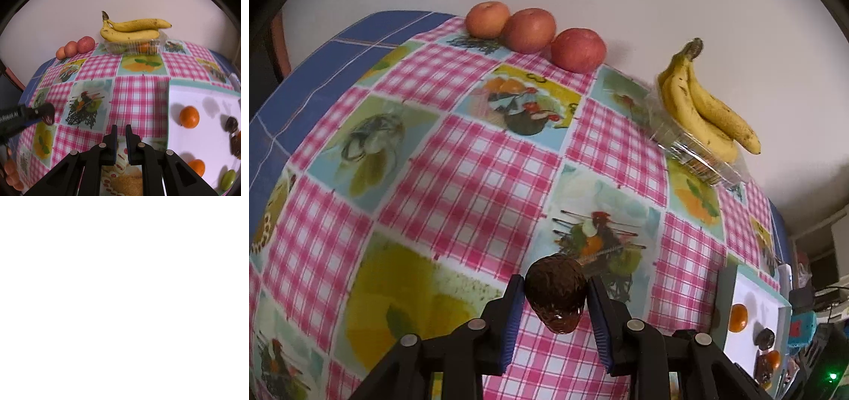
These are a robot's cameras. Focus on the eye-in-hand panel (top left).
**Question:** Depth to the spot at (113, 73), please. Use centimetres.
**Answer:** About 21.0 cm from the camera.

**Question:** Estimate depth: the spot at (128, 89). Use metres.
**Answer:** 0.182 m or so.

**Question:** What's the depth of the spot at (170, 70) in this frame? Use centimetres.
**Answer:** Somewhere near 18.1 cm.

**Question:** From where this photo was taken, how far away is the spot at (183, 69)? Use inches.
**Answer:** Roughly 6.9 in.

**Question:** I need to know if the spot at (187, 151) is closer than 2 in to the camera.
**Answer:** Nope

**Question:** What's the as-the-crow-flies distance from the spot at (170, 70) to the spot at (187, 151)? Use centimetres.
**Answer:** Looks like 17.3 cm.

